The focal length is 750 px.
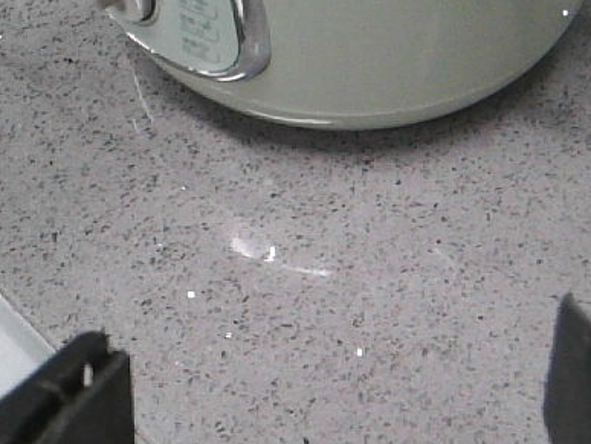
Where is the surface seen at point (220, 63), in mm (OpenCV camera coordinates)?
(-29, -62, 292)

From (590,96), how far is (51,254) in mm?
263

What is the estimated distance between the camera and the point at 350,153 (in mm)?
351

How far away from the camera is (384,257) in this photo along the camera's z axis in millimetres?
323

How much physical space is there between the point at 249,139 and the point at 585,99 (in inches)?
6.53

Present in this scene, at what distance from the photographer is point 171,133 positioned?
14.10 inches

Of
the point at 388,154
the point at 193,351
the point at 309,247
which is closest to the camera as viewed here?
the point at 193,351

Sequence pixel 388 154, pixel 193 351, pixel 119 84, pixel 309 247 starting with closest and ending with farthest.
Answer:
pixel 193 351
pixel 309 247
pixel 388 154
pixel 119 84

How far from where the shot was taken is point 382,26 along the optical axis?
0.273 meters

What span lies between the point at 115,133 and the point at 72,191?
3.6 centimetres

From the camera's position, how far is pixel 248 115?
337 mm

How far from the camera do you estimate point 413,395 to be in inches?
11.53

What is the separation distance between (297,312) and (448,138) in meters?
0.113

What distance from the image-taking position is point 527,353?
0.300 m

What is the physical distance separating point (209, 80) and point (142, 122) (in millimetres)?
68

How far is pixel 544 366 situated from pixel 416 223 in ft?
0.259

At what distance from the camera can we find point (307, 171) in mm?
346

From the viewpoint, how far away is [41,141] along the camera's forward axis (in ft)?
1.172

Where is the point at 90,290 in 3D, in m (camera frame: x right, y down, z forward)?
(-0.085, 0.028, 0.318)

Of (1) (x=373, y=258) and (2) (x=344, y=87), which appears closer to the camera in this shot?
(2) (x=344, y=87)

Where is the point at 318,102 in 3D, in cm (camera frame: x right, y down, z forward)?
(0.9, -4.9, 30.9)

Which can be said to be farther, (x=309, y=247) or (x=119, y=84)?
(x=119, y=84)

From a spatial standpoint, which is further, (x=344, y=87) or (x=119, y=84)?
(x=119, y=84)
